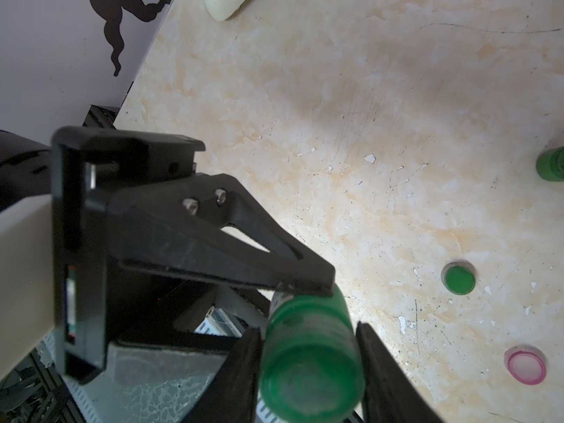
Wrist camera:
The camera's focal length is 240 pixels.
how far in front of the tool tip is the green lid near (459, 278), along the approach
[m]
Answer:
Approximately 0.149 m.
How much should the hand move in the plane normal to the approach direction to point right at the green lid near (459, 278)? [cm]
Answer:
It's 17.6 cm right and 10.7 cm down in the gripper's frame.
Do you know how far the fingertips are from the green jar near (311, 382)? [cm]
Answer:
Close to 2.4 cm.
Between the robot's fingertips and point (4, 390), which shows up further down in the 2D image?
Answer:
In the 2D image, point (4, 390) appears further down.
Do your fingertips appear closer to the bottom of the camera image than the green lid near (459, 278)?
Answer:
Yes.
